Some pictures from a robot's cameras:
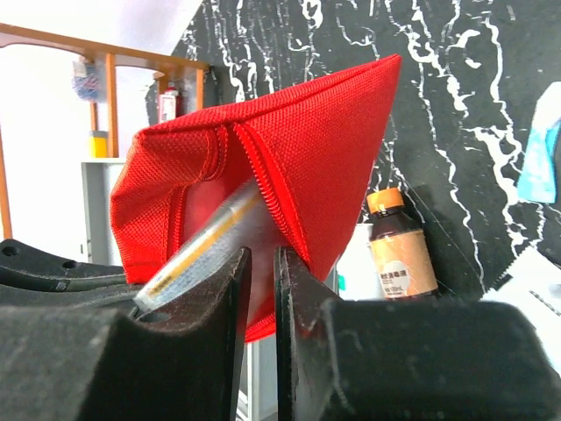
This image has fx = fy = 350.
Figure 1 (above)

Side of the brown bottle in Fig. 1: right.
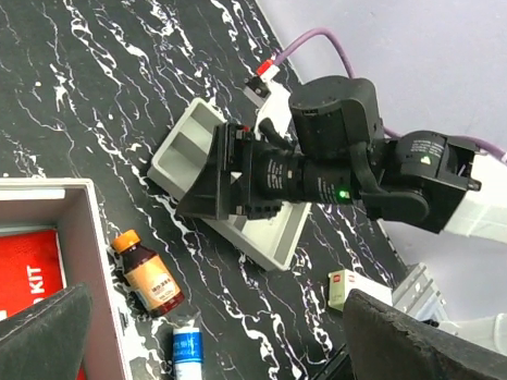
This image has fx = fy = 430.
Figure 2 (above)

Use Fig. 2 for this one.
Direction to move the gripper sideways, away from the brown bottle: right.
